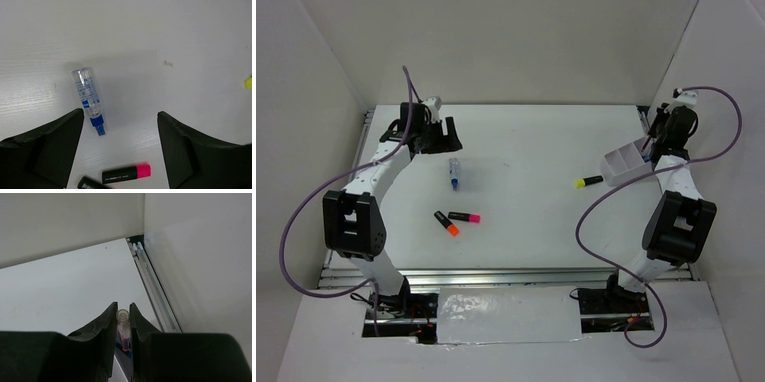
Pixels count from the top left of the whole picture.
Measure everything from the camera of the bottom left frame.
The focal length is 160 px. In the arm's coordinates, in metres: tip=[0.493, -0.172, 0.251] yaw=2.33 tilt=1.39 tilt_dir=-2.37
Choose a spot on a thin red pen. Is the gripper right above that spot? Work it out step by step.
Thin red pen: at (123, 319)
Going straight down, the gripper lands at: (131, 345)
Error right in the picture ≈ 0.003 m
Error up in the picture ≈ -0.020 m (measured in the arm's xy plane; from this camera angle, the point appears above the landing spot)
Picture right, in the arm's axes = (cos(yaw), sin(yaw)) = (cos(2.33), sin(2.33)) = (-0.688, 0.725)
Picture up, in the arm's axes = (-sin(yaw), cos(yaw)) = (-0.725, -0.688)
Move = error right * picture right + error up * picture up = 0.003 * (-0.688, 0.725) + (-0.020) * (-0.725, -0.688) = (0.012, 0.016) m
Goal = tip + move = (0.493, -0.172) + (0.012, 0.016) = (0.505, -0.156) m
Distance to move = sqrt(0.012^2 + 0.016^2) = 0.02000 m
Lined up (within 0.02 m)? 0.02000 >= 0.02, so no
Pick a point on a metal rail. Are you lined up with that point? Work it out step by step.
Metal rail: at (155, 287)
Going straight down, the gripper lands at: (131, 345)
Error right in the picture ≈ 0.070 m
Error up in the picture ≈ 0.168 m
Picture right, in the arm's axes = (cos(yaw), sin(yaw)) = (cos(2.33), sin(2.33)) = (-0.688, 0.725)
Picture up, in the arm's axes = (-sin(yaw), cos(yaw)) = (-0.725, -0.688)
Move = error right * picture right + error up * picture up = 0.070 * (-0.688, 0.725) + 0.168 * (-0.725, -0.688) = (-0.170, -0.065) m
Goal = tip + move = (0.493, -0.172) + (-0.170, -0.065) = (0.323, -0.237) m
Distance to move = sqrt((-0.170)^2 + (-0.065)^2) = 0.182 m
Lined up (within 0.02 m)? 0.182 >= 0.02, so no
